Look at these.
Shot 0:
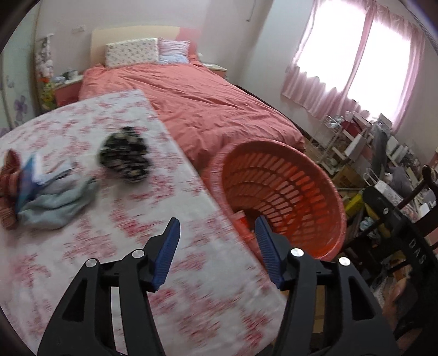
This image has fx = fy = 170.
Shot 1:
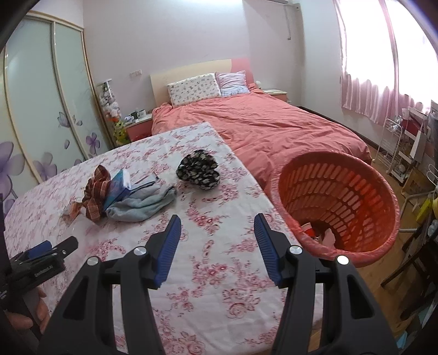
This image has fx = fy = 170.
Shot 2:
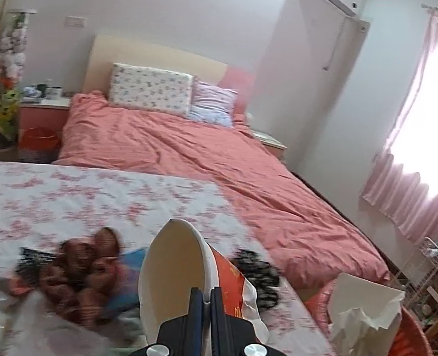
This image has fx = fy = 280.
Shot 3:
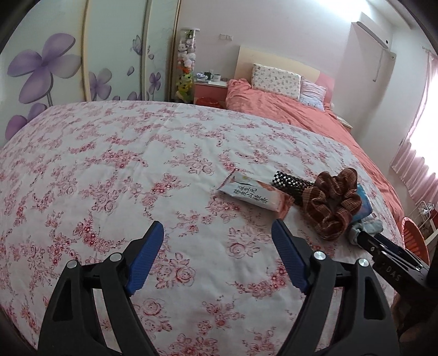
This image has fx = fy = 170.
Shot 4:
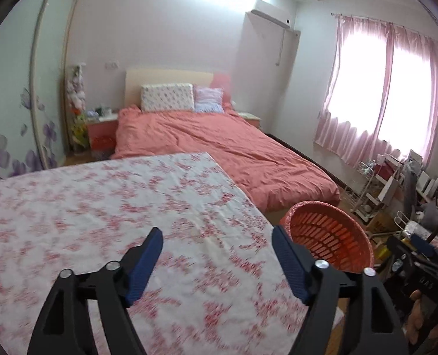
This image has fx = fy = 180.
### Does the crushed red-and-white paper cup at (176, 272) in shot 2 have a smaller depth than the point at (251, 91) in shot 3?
yep

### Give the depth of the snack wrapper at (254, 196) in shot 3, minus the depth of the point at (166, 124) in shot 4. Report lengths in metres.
-1.47

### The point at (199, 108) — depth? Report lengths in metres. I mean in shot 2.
2.38

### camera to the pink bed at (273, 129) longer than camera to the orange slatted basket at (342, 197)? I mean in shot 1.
yep

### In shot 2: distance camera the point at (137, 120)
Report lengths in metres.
1.88

